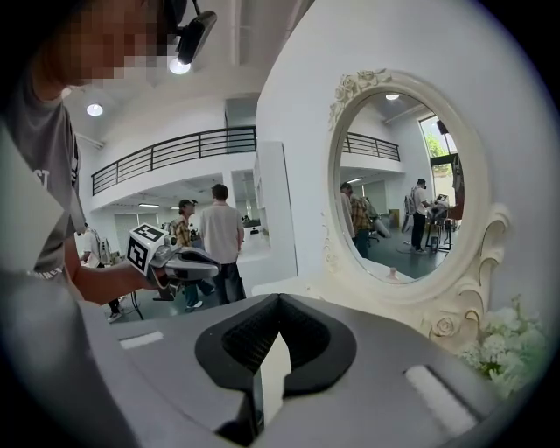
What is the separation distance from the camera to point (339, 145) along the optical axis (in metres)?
0.429

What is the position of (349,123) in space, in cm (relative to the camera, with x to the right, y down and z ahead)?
(23.1, -34.0, 34.9)

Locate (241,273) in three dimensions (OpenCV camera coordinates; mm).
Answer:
(-407, 496, 1295)

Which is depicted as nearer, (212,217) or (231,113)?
(212,217)

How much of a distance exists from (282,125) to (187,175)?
291.4cm

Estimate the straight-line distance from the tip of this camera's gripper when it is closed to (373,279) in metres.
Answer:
0.459

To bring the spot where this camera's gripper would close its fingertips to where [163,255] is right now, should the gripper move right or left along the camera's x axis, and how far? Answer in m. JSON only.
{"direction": "left", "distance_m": 0.217}

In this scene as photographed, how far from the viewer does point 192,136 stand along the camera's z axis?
8.990ft

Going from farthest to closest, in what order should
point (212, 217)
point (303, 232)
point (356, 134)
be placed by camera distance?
point (212, 217) > point (303, 232) > point (356, 134)

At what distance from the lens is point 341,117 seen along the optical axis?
0.352 meters

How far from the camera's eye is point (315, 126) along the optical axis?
0.568 metres

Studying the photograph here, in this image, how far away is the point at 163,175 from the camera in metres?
2.664

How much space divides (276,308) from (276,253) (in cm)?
126.7

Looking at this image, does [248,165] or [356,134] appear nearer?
[356,134]

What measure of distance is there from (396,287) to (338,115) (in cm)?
58.4

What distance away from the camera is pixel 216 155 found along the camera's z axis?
283.7 centimetres

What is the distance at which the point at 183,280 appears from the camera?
23.0 centimetres

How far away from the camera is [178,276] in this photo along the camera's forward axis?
20.7 centimetres

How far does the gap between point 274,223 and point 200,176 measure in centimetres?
272.9

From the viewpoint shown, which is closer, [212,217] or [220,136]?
[212,217]

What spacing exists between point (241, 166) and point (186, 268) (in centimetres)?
322.9

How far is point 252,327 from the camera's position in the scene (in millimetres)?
62

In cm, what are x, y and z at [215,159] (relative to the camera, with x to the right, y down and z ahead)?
(-157.6, -160.2, 284.4)

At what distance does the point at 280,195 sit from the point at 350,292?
98.7cm

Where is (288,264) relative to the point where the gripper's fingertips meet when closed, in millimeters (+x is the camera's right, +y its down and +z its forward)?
(90, 364, 1264)

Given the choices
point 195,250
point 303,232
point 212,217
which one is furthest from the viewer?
point 212,217

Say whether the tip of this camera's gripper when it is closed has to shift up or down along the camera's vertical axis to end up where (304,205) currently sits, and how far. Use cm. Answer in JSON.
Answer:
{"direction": "up", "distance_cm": 20.1}
